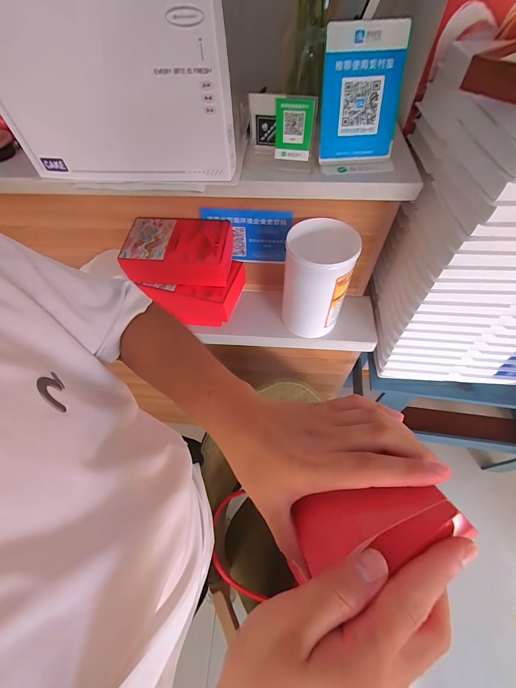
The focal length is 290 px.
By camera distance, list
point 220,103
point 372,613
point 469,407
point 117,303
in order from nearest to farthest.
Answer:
point 372,613 → point 117,303 → point 220,103 → point 469,407

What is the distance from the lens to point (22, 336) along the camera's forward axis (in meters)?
0.203

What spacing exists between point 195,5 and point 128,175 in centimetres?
22.3

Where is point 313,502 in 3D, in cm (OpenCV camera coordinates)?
(3.7, 10.6, 19.1)

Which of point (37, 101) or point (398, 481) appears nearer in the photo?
point (398, 481)

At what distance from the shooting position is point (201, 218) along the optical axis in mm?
557

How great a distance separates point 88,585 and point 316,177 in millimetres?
529

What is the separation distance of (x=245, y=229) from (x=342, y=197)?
19.6 cm

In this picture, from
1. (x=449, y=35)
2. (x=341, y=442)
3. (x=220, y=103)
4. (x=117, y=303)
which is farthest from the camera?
(x=449, y=35)

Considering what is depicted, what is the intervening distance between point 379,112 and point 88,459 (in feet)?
1.847

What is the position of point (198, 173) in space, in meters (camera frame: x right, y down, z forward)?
(-0.090, -0.256, 0.428)

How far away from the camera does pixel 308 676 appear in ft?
0.414

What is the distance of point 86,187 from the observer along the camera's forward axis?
458mm

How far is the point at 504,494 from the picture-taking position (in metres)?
1.235

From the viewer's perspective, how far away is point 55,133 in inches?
16.17

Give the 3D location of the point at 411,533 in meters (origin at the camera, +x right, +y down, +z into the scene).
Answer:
(0.083, 0.102, 0.153)

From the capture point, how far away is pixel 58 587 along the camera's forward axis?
162mm

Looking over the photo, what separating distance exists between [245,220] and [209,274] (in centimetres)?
13.4

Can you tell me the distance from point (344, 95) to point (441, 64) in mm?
224

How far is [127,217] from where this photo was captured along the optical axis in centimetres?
56.4

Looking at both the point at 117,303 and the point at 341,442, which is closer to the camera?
the point at 341,442

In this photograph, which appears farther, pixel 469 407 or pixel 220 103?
pixel 469 407

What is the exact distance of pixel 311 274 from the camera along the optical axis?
1.600ft
